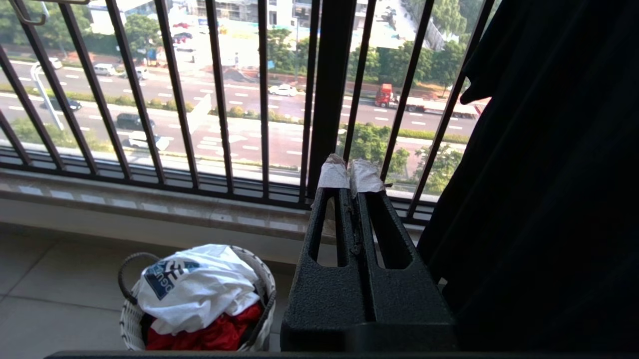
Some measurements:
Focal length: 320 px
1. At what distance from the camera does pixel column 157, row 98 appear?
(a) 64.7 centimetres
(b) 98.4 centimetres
(b) 98.4 centimetres
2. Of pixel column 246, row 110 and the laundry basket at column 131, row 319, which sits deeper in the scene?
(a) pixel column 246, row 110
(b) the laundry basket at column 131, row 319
(a) pixel column 246, row 110
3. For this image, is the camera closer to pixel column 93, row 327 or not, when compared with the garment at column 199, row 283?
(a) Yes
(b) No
(b) No
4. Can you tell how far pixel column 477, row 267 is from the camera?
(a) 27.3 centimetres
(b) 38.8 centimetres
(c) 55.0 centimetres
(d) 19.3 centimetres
(c) 55.0 centimetres
